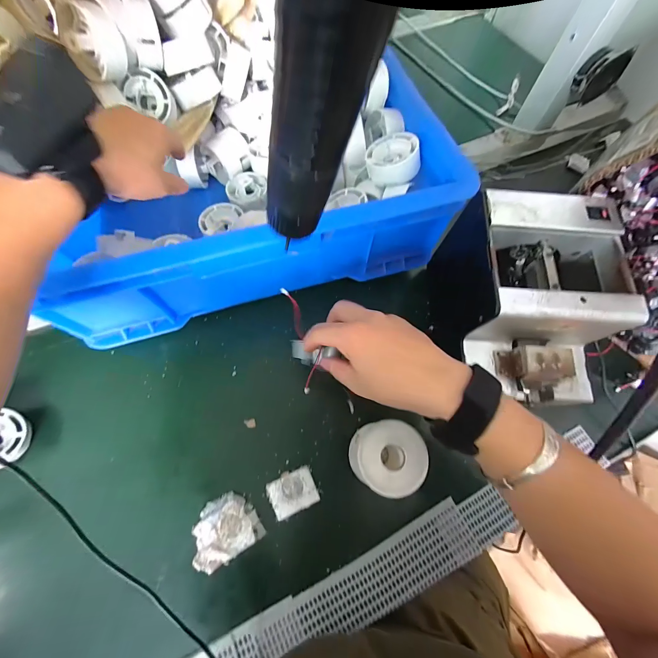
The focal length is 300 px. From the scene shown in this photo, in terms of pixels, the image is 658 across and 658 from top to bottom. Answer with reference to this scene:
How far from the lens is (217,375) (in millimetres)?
349

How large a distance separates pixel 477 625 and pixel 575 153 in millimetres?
667

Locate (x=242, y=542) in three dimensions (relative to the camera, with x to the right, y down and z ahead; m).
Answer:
(-0.084, 0.208, 0.294)

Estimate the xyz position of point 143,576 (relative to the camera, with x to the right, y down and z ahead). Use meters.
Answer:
(-0.173, 0.232, 0.282)

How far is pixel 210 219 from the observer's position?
36.8 centimetres

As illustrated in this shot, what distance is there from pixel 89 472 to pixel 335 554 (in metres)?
0.26

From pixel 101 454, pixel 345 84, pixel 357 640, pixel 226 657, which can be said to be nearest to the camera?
pixel 345 84

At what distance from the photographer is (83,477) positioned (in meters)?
0.30

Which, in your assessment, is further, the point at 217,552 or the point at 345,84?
the point at 217,552

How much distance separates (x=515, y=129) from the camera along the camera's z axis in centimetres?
47.2

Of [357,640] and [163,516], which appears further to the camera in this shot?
[163,516]

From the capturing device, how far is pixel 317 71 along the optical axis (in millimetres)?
99

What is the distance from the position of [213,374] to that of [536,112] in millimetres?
578

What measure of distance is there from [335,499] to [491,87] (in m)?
0.67

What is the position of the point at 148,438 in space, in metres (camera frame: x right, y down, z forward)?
(-0.194, 0.118, 0.325)

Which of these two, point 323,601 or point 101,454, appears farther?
point 101,454

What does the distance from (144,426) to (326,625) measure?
26.3 centimetres

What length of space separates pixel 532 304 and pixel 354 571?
11.46 inches

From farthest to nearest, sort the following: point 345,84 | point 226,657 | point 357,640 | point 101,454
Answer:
1. point 101,454
2. point 226,657
3. point 357,640
4. point 345,84

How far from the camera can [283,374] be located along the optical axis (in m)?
0.35

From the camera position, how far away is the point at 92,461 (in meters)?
0.31

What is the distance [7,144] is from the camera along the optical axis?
14.0 cm

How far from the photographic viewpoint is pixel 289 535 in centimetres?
29.9
